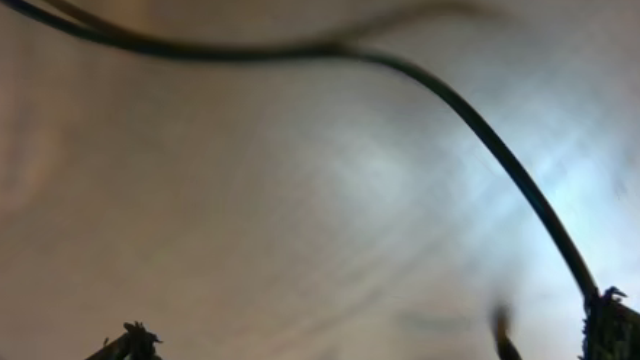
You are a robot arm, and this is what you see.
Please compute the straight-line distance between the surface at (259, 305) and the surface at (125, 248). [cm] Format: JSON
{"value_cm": 7.7}
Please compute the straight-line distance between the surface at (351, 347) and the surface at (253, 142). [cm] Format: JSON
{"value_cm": 15.0}
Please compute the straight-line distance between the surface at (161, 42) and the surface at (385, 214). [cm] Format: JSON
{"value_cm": 11.5}
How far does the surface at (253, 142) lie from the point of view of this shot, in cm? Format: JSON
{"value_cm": 20.0}
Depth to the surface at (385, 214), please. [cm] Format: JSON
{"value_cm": 21.2}
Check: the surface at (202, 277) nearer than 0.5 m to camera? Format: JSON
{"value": true}
